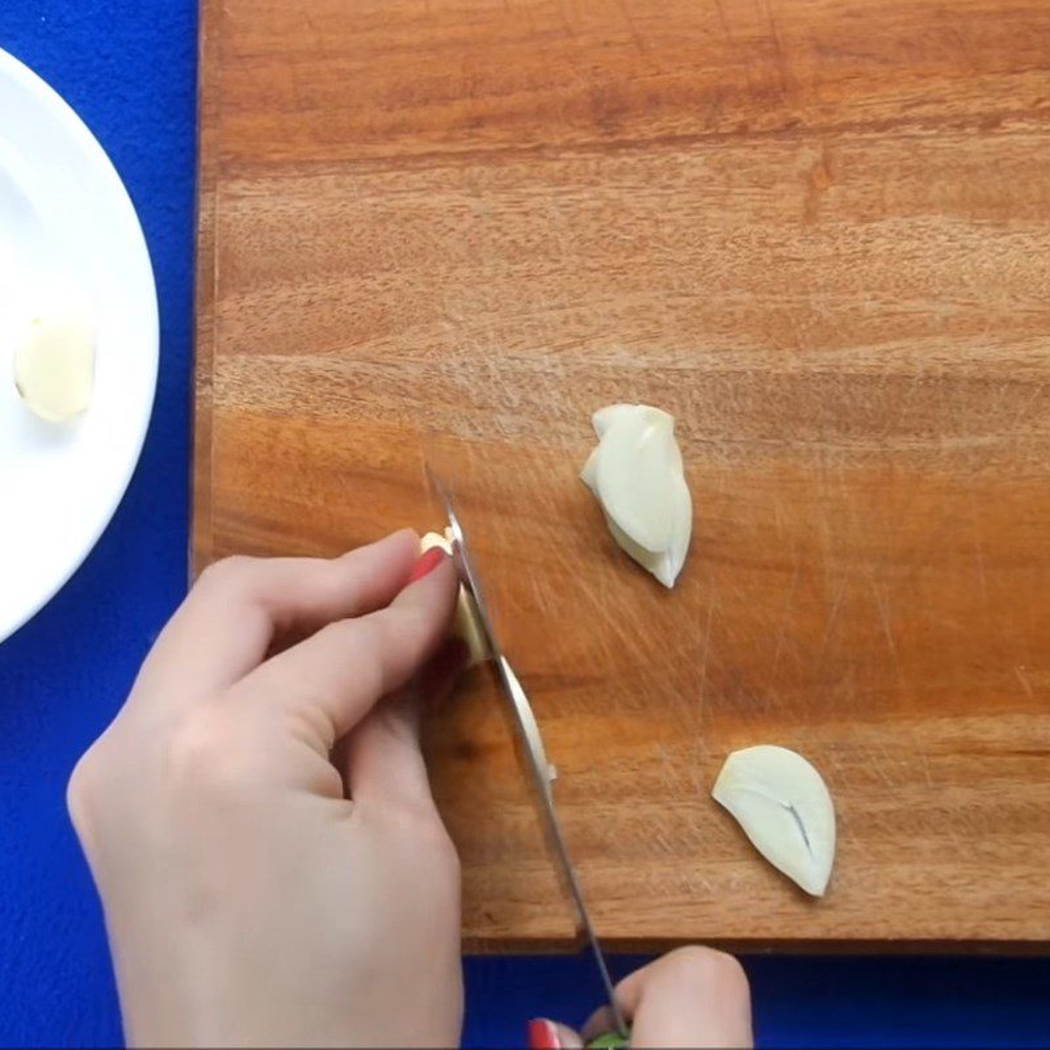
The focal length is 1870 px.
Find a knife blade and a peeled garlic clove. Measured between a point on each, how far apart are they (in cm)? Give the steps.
Knife blade: at (529, 747), depth ≈ 34.3 cm
Peeled garlic clove: at (642, 486), depth ≈ 35.5 cm
Gap in the image plane ≈ 5.3 cm
Depth gap = 35.5 − 34.3 = 1.2 cm
Straight-line distance = √(gap in the image plane² + depth gap²) = √(5.3² + 1.2²) = 5.4 cm
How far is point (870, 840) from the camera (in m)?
0.35
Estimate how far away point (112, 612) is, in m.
0.39
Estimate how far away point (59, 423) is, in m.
0.37
